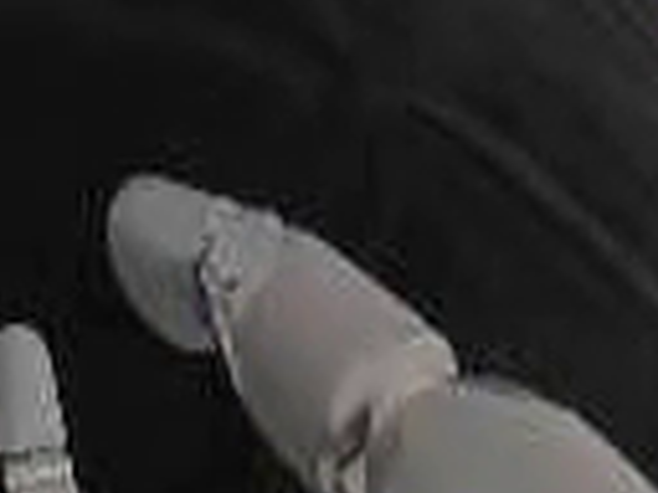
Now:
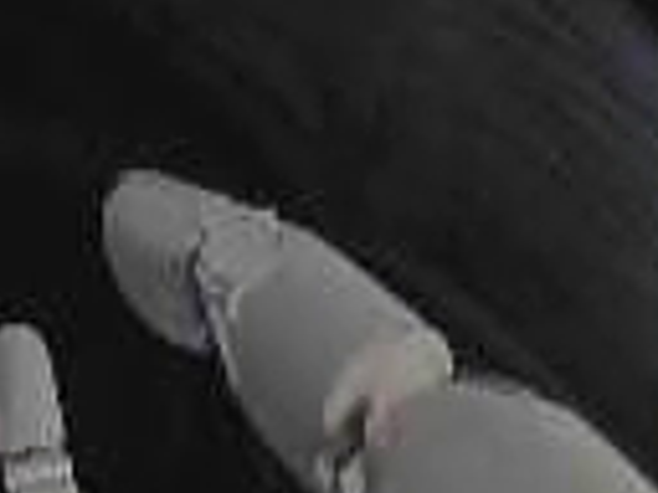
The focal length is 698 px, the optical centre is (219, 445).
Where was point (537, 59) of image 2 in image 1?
out of view
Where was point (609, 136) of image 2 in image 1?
out of view
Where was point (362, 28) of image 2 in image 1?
out of view
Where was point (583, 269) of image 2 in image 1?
[626, 117]
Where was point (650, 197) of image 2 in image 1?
out of view
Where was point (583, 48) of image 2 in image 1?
out of view
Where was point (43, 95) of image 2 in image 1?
out of view
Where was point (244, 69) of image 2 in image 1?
out of view
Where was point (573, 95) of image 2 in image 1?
out of view
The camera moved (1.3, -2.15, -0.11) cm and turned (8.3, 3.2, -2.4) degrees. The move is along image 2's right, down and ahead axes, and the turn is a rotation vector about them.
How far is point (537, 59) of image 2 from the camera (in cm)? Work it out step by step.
In image 1: out of view, so can't triangulate
Depth ~ 145.4 cm
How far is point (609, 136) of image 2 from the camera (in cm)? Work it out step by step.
In image 1: out of view, so can't triangulate
Depth ~ 148.3 cm
